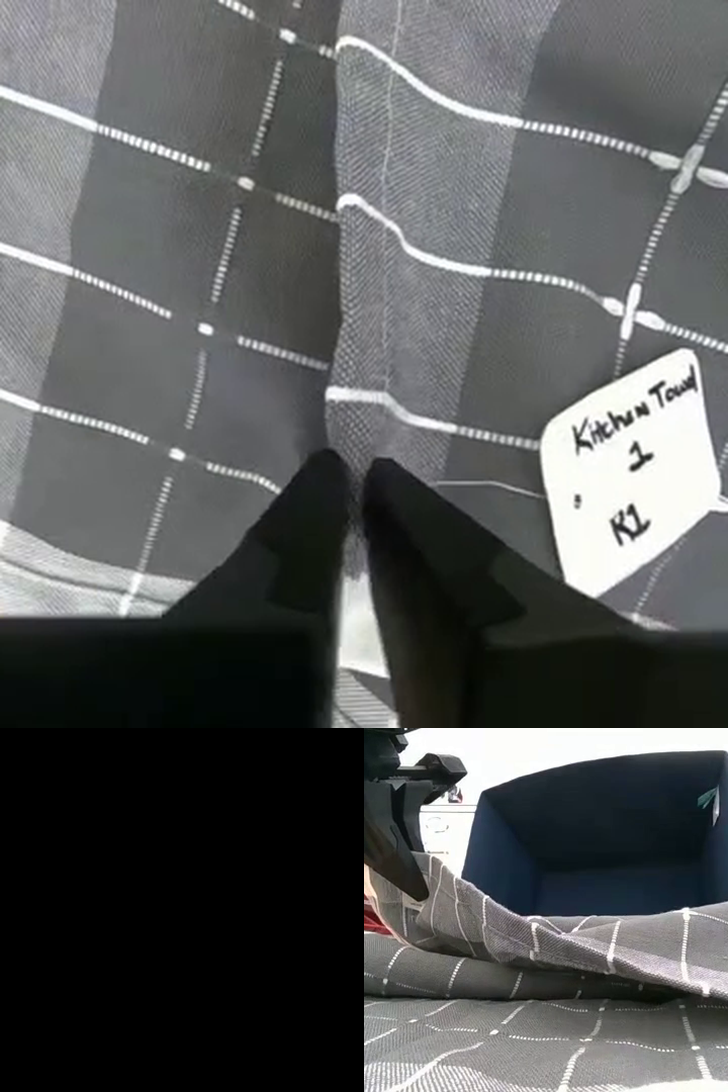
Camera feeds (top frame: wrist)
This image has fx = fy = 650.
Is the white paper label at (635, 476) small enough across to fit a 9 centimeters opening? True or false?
true
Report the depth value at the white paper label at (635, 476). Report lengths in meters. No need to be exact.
The camera is separated from the white paper label at (635, 476) by 0.15 meters.
